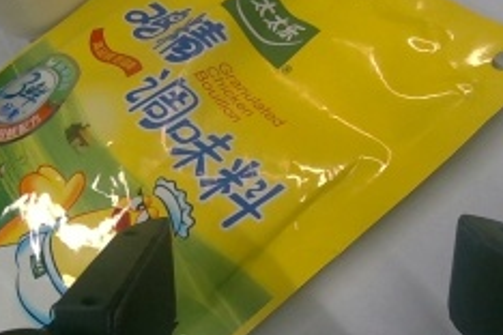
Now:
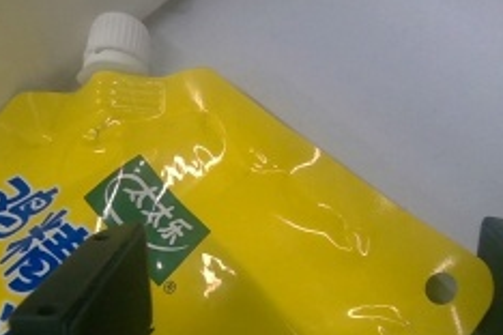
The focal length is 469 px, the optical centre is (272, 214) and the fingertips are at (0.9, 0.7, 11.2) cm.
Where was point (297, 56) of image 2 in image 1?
out of view
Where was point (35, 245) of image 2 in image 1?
[182, 34]
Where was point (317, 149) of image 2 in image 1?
out of view
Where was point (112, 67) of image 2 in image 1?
out of view
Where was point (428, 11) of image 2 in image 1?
out of view
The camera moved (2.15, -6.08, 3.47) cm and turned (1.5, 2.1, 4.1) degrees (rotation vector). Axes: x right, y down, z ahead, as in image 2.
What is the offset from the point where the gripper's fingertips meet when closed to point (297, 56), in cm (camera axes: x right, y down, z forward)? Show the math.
In image 1: out of view, so can't triangulate
Estimated depth ≈ 15.0 cm
Right of the camera = (x - centre x) · depth / focal length = (297 - 272) · 15.0 / 469 = 0.8 cm
Down from the camera = (y - centre y) · depth / focal length = (56 - 214) · 15.0 / 469 = -5.1 cm
From the fingertips = (right, down, depth) - fingertips = (0.8, -5.1, 15.0) - (0.9, 0.7, 11.2) = (-0.1, -5.8, 3.8) cm
Would closing now pinch that exact spot? no
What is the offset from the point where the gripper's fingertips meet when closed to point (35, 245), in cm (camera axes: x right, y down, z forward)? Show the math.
In image 1: (182, 34)
Lens distortion: small
Without the rotation = (182, 34) rotated by (-1.5, -2.1, -4.1) degrees = (153, 54)
Disparity in y = 54 - 245 = -191 px
Pixels from centre = 54 - 214 = -160 px
Depth = (focal length · move down - pixels from centre · move ahead) / disparity = (469 · (-6.08) - (-160) · 3.47) / (-191) = (-2851.52 - (-555.2)) / (-191) = -2296.32 / (-191) = 12.0 cm
Right of the camera = (x - centre x) · depth / focal length = (35 - 272) · 12.0 / 469 = -6.1 cm
Down from the camera = (y - centre y) · depth / focal length = (245 - 214) · 12.0 / 469 = 0.8 cm
From the fingertips = (right, down, depth) - fingertips = (-6.1, 0.8, 12.0) - (0.9, 0.7, 11.2) = (-7.0, 0.1, 0.8) cm
Would closing now pinch that exact spot? no
